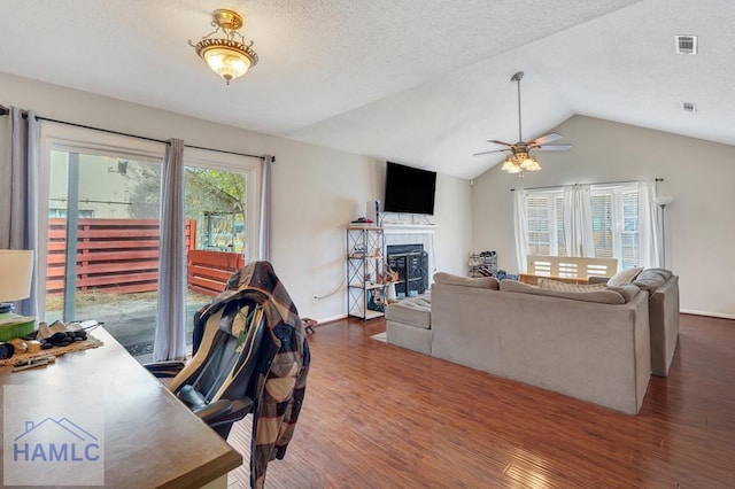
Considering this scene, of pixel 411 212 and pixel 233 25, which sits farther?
pixel 411 212

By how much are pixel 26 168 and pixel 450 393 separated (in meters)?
3.90

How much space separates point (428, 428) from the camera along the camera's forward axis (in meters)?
2.30

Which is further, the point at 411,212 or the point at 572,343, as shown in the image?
the point at 411,212

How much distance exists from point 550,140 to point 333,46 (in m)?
3.01

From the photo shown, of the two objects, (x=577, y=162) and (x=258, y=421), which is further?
(x=577, y=162)

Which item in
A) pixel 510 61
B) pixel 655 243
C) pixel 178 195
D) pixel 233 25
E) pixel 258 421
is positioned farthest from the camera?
pixel 655 243

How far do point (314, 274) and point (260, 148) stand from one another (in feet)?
6.20

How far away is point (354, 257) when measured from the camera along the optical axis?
536 cm

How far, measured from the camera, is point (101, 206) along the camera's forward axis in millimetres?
3189

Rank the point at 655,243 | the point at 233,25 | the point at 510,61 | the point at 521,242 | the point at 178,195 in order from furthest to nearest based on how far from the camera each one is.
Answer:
the point at 521,242, the point at 655,243, the point at 510,61, the point at 178,195, the point at 233,25

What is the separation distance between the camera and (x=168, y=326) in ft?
11.0

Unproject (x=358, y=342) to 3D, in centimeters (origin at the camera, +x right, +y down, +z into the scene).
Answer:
(-11, 122, 414)

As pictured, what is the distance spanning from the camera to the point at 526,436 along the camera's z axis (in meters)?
2.21

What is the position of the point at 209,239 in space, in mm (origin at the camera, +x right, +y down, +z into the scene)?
(-1851, -61, 3910)

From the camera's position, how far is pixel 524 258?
7.27m

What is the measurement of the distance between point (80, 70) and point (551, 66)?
16.8 feet

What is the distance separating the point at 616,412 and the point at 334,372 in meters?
2.31

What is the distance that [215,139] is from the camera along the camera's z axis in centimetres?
386

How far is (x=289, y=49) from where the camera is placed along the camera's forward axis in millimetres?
2375

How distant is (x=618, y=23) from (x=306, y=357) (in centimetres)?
394

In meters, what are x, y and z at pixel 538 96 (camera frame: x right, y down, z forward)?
(2.76, -2.39, 5.40)

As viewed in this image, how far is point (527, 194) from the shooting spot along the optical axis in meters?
7.23
